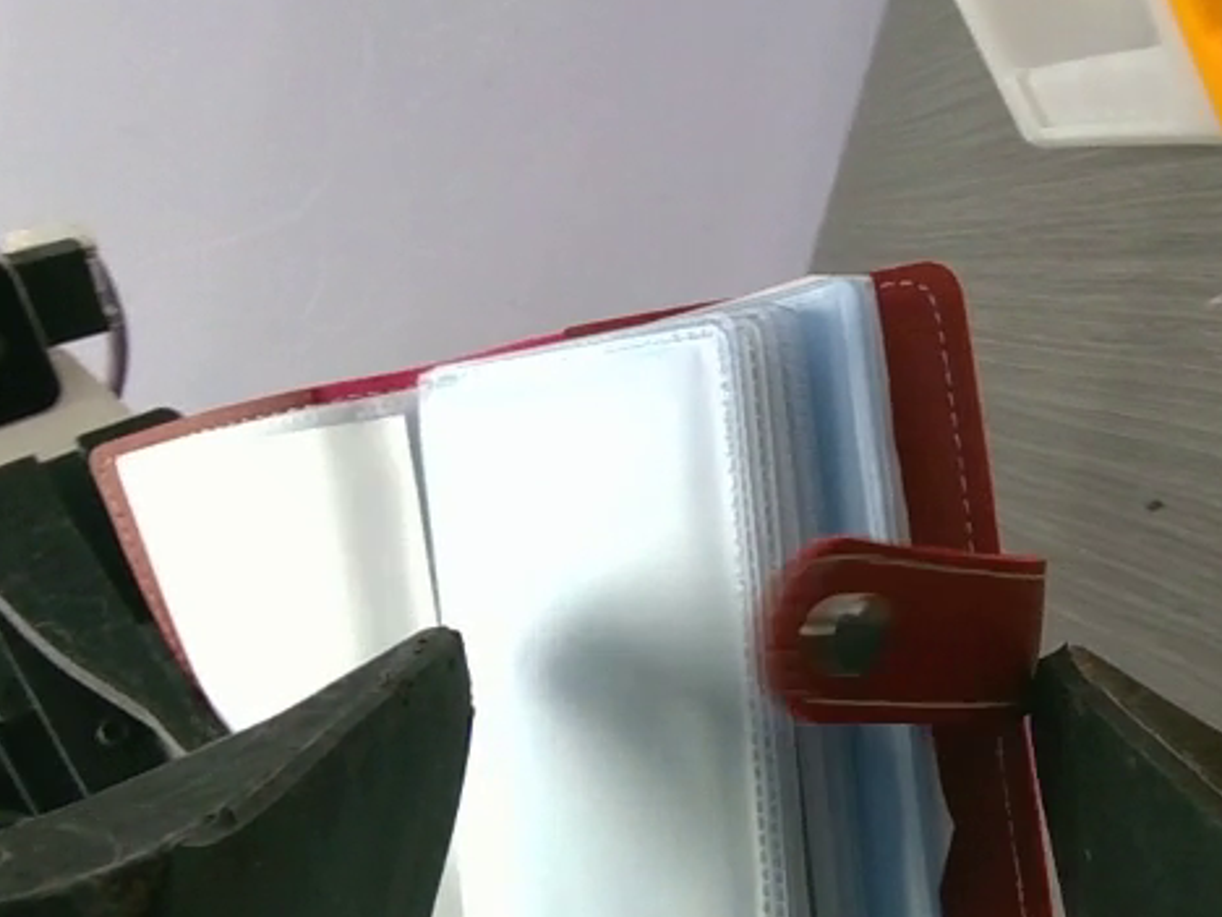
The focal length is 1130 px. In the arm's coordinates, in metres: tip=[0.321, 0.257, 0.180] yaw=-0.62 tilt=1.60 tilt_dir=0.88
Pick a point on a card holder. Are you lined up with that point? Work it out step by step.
Card holder: at (625, 685)
Going straight down, the gripper lands at: (748, 658)
Offset right in the picture ≈ -0.006 m
Offset up in the picture ≈ -0.005 m
Picture right, in the arm's axes = (cos(yaw), sin(yaw)) = (cos(-0.62), sin(-0.62)) = (0.814, -0.581)
Picture up, in the arm's axes = (-sin(yaw), cos(yaw)) = (0.581, 0.814)
Move = offset right × picture right + offset up × picture up = -0.006 × (0.814, -0.581) + (-0.005) × (0.581, 0.814) = (-0.008, -0.001) m
Target = tip + move = (0.321, 0.257) + (-0.008, -0.001) = (0.313, 0.256) m
Distance to move = √((-0.008)² + (-0.001)²) = 0.008 m
Lined up (within 0.02 m)? 0.008 < 0.02, so yes
